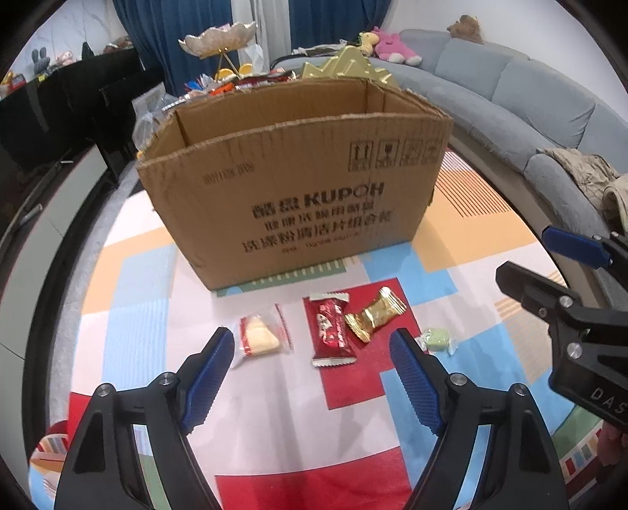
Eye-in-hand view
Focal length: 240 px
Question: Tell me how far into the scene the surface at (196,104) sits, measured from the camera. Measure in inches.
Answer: 7.8 in

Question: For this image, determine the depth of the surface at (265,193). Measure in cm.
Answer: 15.7 cm

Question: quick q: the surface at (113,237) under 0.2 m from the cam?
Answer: No

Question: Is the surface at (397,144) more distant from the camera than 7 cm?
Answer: Yes

